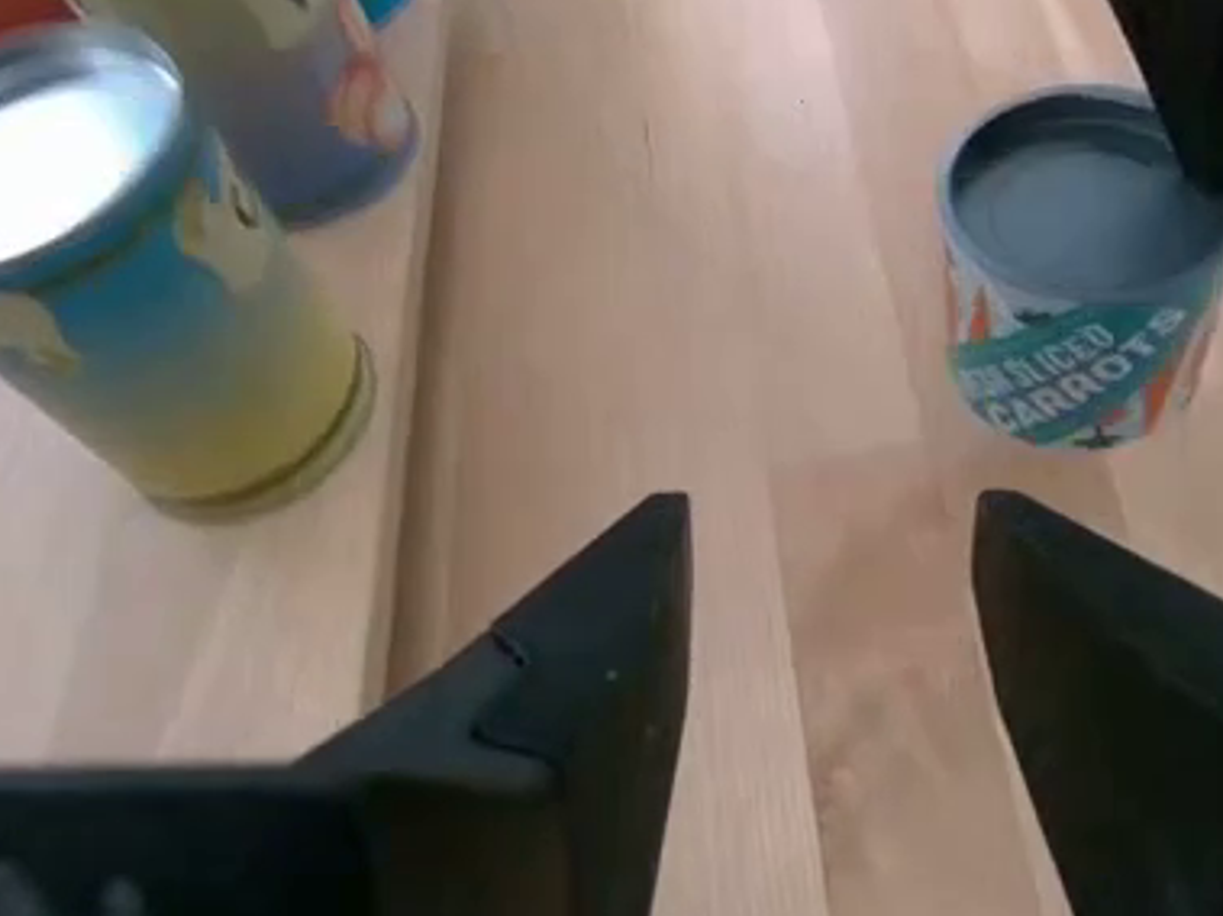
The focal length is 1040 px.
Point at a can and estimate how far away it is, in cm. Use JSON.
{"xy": [46, 204], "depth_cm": 19.4}
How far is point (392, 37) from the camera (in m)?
0.367
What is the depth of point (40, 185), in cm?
19.8
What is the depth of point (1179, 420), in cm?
30.4
